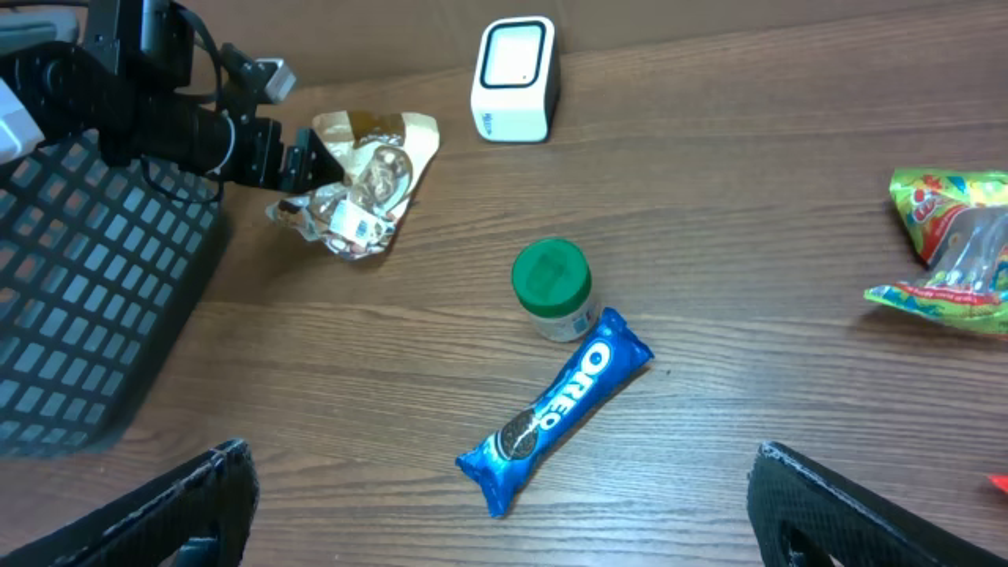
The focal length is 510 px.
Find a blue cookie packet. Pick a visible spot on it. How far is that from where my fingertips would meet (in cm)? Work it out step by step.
Where the fingertips would meet: pixel (498, 468), depth ≈ 9.5 cm
Blue cookie packet: pixel (610, 356), depth ≈ 42.7 cm
Ahead = object depth - fingertip depth = 42.7 - 9.5 = 33.2 cm
Right of the fingertips ≈ 9.3 cm
Down from the fingertips ≈ 2.9 cm
Total distance = sqrt(ahead^2 + right^2 + down^2) = sqrt(33.2^2 + 9.3^2 + 2.9^2) = 34.6 cm
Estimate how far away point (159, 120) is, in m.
0.410
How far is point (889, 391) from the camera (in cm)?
39.1
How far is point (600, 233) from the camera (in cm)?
52.9
